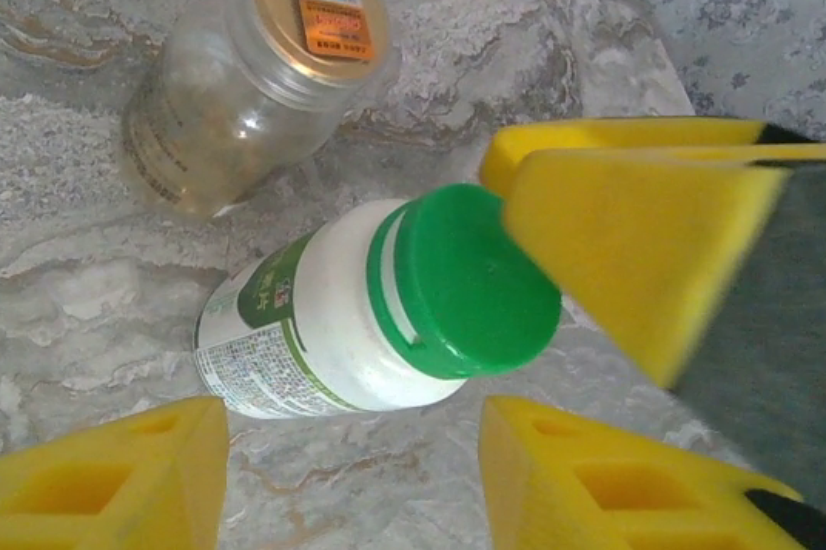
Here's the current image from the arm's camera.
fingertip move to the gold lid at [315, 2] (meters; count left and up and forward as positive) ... (+0.01, +0.05, +0.07)
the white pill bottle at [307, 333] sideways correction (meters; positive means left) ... +0.01
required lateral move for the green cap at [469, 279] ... right
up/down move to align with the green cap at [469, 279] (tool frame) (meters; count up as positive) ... +0.01
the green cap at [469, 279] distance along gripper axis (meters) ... 0.03
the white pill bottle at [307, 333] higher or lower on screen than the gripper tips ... higher
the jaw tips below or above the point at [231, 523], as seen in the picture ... above
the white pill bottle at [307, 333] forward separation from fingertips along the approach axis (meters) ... 0.04
